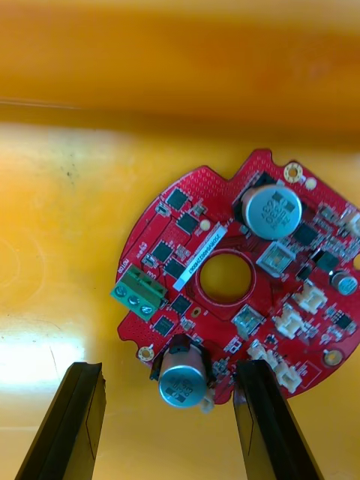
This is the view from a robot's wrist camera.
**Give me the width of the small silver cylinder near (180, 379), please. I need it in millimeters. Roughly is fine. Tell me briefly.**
Best guess: 16 mm.

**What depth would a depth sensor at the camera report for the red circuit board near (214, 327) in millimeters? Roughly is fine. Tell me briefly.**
Close to 108 mm.

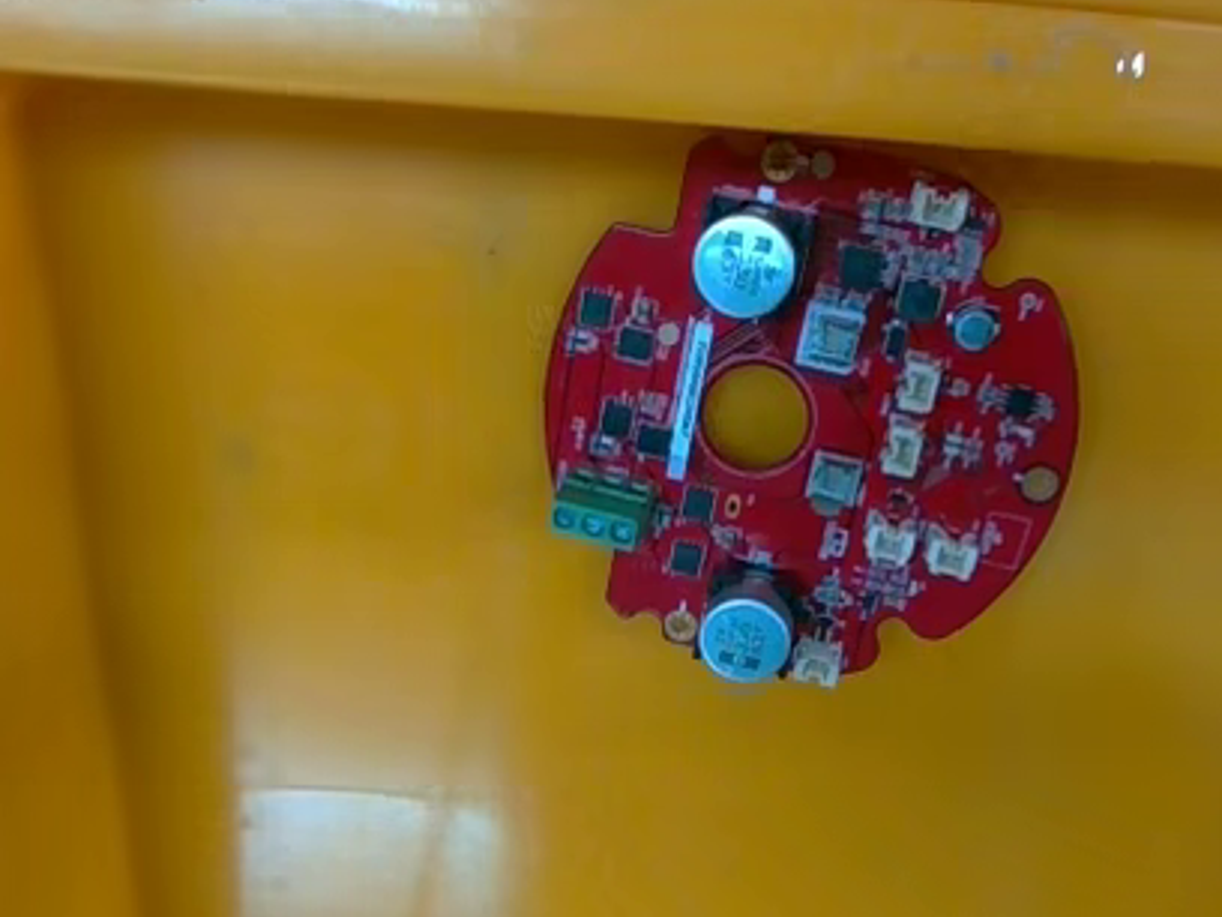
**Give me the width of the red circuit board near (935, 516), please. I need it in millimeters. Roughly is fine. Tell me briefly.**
Best guess: 90 mm.

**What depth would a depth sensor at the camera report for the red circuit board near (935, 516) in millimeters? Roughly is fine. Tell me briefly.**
Close to 204 mm.

